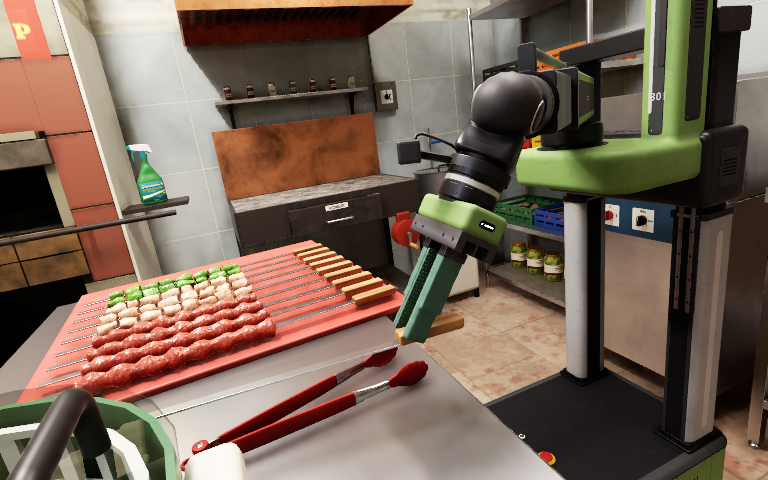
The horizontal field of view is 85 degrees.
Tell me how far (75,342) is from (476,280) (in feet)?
7.849

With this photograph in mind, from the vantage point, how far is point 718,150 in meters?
0.891

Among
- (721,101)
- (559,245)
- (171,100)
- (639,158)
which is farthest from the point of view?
(559,245)

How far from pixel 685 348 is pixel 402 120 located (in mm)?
2202

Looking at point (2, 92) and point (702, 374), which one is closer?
point (702, 374)

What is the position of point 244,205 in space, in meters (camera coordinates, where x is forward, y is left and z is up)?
(2.210, 0.737, 0.182)

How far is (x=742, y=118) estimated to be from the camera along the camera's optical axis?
1230mm

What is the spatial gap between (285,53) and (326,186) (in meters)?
0.824

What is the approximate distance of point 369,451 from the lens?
41.6 centimetres

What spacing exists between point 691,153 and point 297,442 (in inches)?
37.30

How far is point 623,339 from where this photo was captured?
1754 mm

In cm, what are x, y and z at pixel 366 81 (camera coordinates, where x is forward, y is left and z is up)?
(271.6, 11.4, 102.9)

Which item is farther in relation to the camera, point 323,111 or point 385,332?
point 323,111

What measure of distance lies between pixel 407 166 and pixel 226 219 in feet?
4.120

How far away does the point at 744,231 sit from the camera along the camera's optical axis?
1.347m

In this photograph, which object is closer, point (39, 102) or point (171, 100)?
point (39, 102)

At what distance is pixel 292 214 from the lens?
207.6 cm

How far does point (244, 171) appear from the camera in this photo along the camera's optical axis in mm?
2503

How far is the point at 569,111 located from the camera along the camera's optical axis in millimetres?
638

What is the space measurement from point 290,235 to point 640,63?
1891mm

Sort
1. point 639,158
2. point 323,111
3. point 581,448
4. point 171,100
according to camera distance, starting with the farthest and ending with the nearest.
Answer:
1. point 323,111
2. point 171,100
3. point 581,448
4. point 639,158

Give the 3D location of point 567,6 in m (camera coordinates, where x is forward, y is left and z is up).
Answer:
(2.391, -1.048, 1.334)

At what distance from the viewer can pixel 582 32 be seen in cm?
233.9
